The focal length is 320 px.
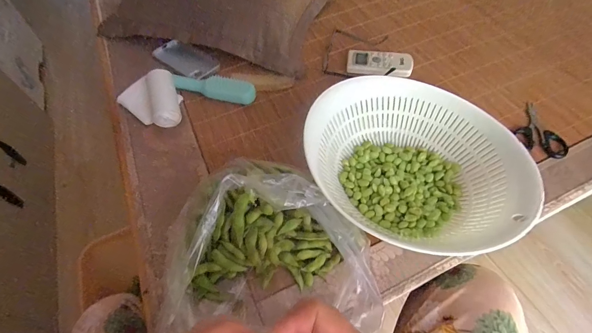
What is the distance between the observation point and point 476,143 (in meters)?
0.448

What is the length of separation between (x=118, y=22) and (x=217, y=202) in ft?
2.003

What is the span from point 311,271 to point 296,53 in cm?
44.8

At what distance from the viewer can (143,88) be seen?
587 mm

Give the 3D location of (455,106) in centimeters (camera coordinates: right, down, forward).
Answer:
(23.2, -8.8, 46.5)

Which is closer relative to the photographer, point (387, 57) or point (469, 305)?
point (469, 305)

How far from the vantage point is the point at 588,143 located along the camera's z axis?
507 mm

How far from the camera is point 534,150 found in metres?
0.499

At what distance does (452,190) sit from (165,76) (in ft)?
1.701

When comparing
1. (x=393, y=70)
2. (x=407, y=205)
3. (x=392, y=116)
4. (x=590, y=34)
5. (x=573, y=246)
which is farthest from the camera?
(x=573, y=246)

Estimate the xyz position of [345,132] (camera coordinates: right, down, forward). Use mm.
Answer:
(76, -52, 492)

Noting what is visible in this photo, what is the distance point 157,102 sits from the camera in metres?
0.555

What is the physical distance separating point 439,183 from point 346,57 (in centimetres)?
33.8

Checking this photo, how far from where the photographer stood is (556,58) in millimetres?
628

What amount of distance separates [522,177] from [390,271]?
19.4 cm

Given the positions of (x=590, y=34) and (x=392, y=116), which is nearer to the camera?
(x=392, y=116)

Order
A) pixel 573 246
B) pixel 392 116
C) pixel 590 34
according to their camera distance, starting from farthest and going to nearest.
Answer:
pixel 573 246, pixel 590 34, pixel 392 116

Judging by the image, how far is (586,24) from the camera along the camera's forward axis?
672mm

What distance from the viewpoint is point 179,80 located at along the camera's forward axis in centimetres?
60.1

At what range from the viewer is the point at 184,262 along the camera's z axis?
1.228 ft

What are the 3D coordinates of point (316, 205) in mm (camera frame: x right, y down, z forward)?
(24, 47, 386)

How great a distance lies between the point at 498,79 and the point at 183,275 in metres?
0.640

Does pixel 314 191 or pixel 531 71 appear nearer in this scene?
pixel 314 191
